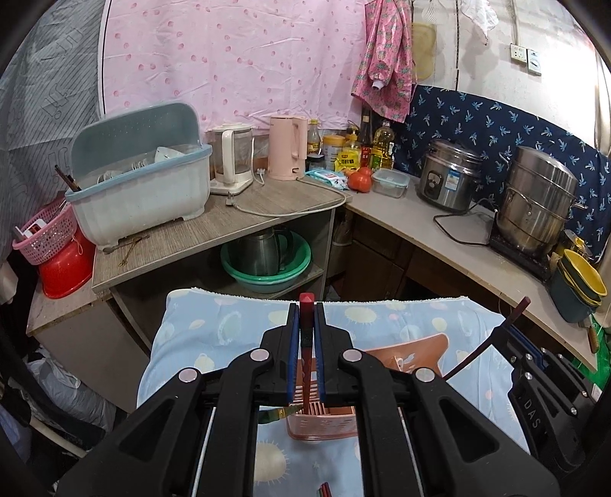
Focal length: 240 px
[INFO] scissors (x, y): no scissors visible
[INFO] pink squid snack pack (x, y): can't see any pink squid snack pack
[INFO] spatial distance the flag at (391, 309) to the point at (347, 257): not found
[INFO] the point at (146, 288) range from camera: 723 millimetres
